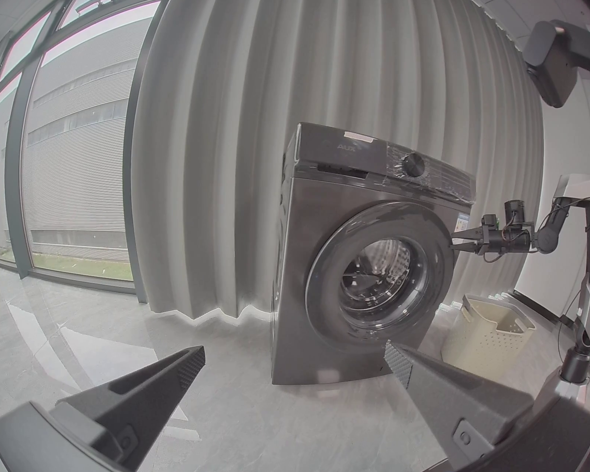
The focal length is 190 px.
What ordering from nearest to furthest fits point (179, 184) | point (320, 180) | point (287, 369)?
1. point (320, 180)
2. point (287, 369)
3. point (179, 184)

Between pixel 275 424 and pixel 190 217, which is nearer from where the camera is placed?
pixel 275 424

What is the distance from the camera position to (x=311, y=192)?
0.42 m

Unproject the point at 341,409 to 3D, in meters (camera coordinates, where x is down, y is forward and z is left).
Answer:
(0.609, 0.508, -0.171)

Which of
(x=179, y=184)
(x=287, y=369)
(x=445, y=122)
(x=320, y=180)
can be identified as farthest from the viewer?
(x=445, y=122)

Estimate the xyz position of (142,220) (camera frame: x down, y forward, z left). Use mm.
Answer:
(-77, 701, 664)

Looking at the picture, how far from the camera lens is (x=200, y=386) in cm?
52.7

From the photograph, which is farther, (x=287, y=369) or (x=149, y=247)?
(x=149, y=247)

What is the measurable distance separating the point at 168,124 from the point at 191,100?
0.460ft

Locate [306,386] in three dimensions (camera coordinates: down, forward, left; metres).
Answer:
(0.571, 0.599, -0.048)

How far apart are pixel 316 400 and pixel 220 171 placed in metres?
0.96

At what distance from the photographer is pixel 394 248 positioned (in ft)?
1.87

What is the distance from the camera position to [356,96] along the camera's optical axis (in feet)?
2.64

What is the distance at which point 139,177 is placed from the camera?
654 millimetres

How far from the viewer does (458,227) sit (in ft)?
1.63

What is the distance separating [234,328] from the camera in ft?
2.83

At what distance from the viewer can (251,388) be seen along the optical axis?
56.5cm

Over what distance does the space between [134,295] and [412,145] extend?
1.75 metres

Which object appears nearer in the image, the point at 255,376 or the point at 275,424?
the point at 275,424

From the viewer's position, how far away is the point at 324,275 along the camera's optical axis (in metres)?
0.45

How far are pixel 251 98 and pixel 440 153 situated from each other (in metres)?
0.97

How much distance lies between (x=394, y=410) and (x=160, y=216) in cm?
123.9

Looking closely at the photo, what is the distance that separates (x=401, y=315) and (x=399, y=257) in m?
0.20
